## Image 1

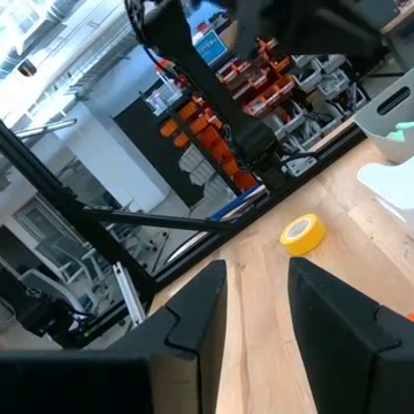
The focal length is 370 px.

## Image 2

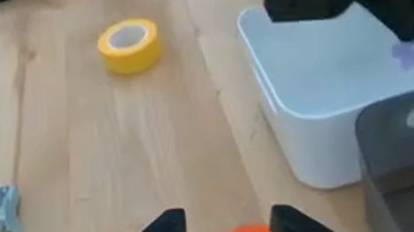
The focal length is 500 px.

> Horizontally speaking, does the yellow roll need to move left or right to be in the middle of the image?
right
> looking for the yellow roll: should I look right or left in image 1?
right
